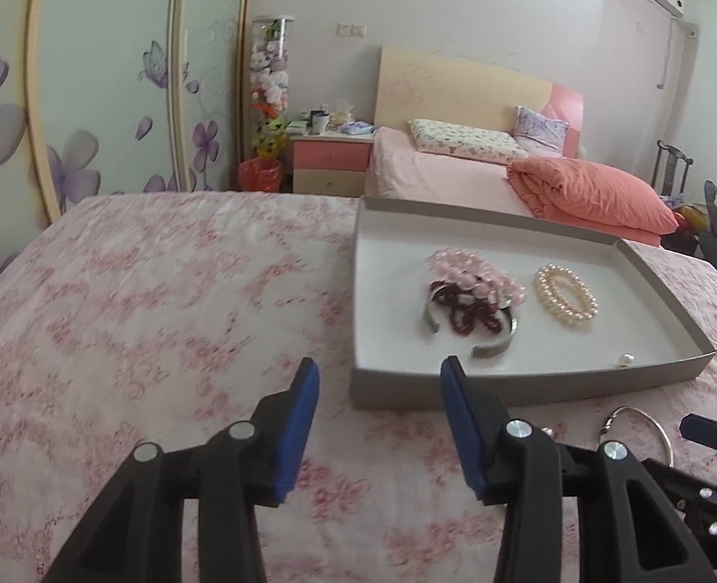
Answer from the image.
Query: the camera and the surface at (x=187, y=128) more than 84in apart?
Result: no
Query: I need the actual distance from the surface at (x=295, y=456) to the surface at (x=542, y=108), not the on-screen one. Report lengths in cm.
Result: 251.4cm
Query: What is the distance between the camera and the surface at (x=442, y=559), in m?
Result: 0.113m
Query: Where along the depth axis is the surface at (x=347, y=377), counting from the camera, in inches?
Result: 7.7in
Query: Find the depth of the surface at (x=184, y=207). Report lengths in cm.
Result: 35.7cm
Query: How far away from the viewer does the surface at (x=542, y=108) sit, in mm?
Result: 1818mm
